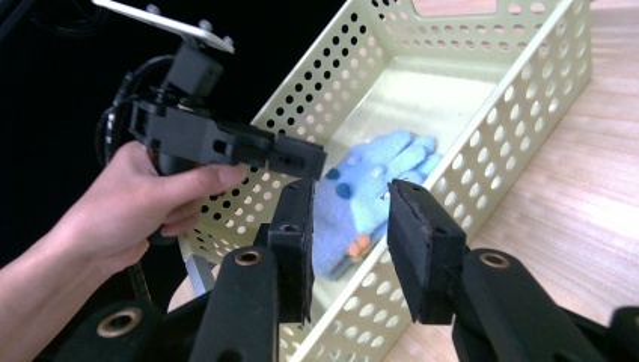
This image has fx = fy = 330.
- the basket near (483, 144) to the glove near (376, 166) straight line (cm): 10.3
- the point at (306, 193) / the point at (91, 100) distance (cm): 81.1
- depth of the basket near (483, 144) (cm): 17.2
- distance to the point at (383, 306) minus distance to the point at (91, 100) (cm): -52.8
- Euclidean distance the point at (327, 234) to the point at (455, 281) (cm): 18.2
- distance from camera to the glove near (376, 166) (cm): 26.6
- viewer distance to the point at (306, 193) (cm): 9.0
